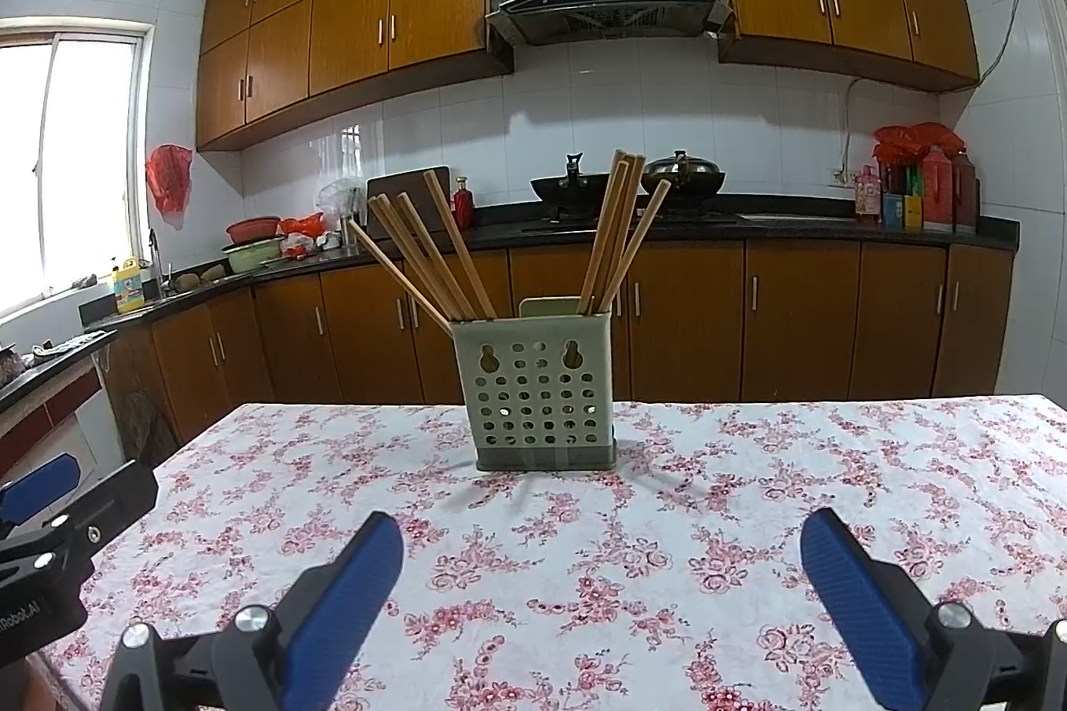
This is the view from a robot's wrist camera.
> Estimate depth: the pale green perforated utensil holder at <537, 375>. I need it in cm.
39.3 cm
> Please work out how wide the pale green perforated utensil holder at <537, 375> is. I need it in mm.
127 mm
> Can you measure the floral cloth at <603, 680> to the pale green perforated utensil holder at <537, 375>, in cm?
24.3 cm
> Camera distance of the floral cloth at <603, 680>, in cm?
22.1 cm
